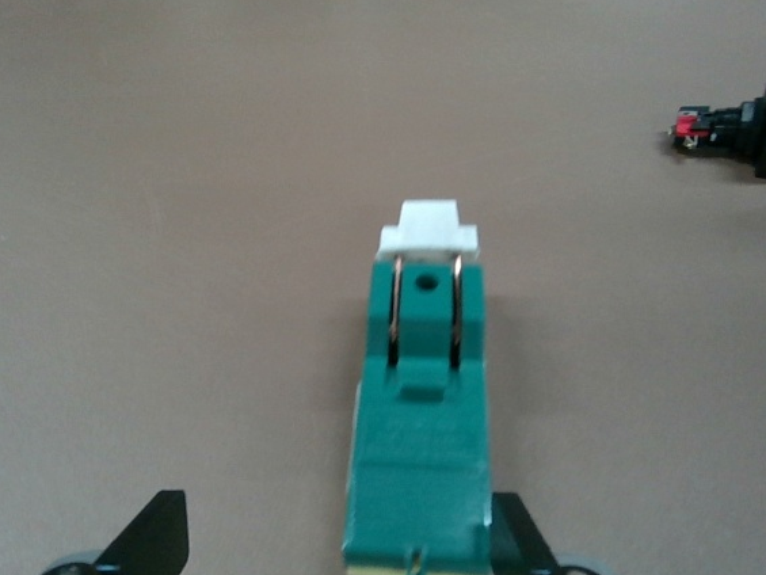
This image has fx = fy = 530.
Would a move to the left bring the gripper in line with the load switch at (425, 441)? Write 1 for yes and 0 for no. 0
Would a move to the left bring the gripper in line with the white lever at (430, 231)? Write 1 for yes and 0 for no. 0
quick one: wrist camera frame, up or down for the fingers to point at the load switch at (425, 441) up
How far into the scene is the load switch at (425, 441), counting from the camera? 6.6 inches
The white lever at (430, 231) — depth? 8.1 inches
